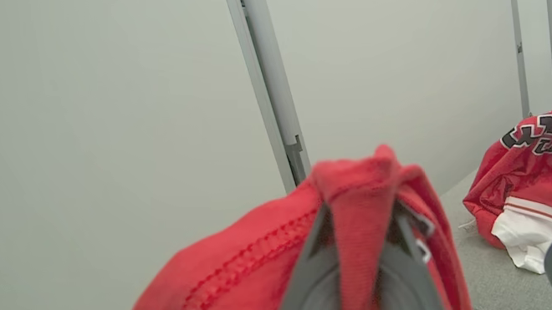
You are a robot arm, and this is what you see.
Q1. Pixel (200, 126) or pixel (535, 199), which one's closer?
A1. Closer: pixel (535, 199)

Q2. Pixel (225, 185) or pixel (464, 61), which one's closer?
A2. Closer: pixel (225, 185)

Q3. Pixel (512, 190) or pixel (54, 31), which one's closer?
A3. Closer: pixel (512, 190)

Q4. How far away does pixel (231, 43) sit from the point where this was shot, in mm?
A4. 731 mm.

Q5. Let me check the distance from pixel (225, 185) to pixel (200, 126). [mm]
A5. About 109 mm, straight-line.

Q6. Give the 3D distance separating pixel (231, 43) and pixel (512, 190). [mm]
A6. Close to 509 mm.

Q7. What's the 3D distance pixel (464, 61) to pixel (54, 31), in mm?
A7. Around 1007 mm, point to point.

